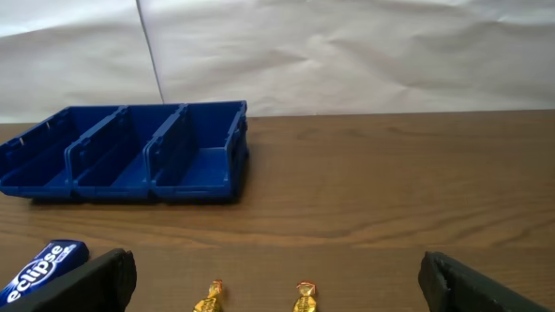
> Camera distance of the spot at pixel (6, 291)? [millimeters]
Estimated at 262 millimeters.
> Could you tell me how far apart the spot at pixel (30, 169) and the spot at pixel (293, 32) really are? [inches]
approx 17.1 inches
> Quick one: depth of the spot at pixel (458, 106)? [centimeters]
That's 58.0 centimeters.
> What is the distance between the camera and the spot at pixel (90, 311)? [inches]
Depth: 2.9 inches.
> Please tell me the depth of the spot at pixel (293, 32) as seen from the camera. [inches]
Close to 20.3 inches.
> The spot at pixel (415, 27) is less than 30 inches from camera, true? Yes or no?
yes
